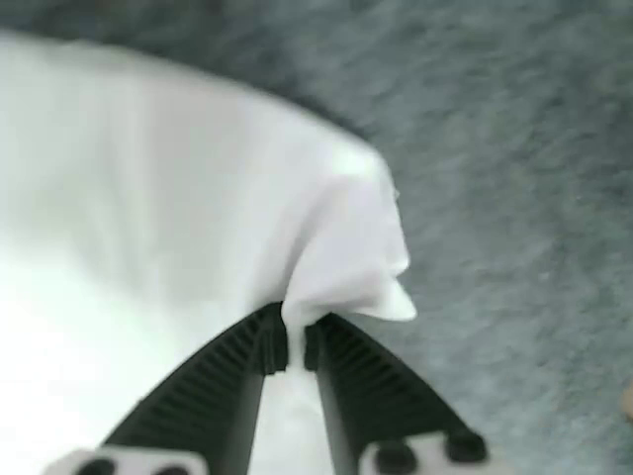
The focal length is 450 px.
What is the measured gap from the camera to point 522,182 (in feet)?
0.392

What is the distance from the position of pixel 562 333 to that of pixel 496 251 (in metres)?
0.039

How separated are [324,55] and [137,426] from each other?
0.289 ft

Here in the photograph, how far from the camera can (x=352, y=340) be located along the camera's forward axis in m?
0.115

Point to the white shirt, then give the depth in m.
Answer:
(198, 198), 0.114 m

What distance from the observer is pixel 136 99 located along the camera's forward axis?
0.103 meters

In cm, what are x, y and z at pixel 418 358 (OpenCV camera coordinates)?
(3.4, 3.9, 14.5)

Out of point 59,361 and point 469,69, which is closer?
point 469,69

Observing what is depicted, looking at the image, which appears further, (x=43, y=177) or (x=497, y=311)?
(x=497, y=311)

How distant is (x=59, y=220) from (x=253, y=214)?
0.050 meters

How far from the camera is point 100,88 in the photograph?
102 mm

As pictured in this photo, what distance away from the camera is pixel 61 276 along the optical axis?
0.122 metres

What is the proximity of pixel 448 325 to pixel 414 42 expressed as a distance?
83 millimetres

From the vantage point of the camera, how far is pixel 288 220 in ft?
0.383

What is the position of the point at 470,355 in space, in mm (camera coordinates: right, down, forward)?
(50, 38, 145)

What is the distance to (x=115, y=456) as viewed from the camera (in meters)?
0.072

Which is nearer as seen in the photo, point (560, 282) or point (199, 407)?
point (199, 407)

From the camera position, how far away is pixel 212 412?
0.089 metres
